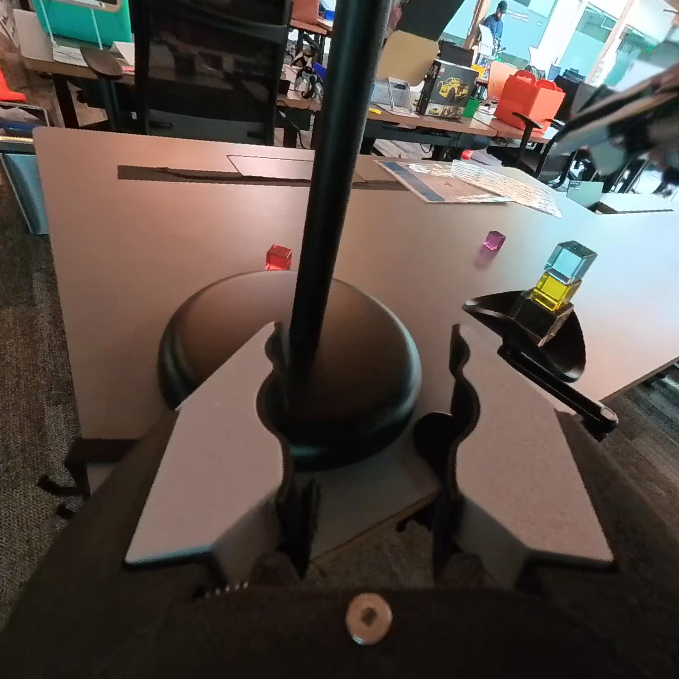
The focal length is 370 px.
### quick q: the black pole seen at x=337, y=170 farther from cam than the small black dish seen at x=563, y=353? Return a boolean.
False

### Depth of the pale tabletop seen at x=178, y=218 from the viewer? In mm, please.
533 millimeters

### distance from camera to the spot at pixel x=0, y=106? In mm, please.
1797 millimeters

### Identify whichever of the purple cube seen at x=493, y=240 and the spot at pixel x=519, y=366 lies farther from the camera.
The purple cube seen at x=493, y=240

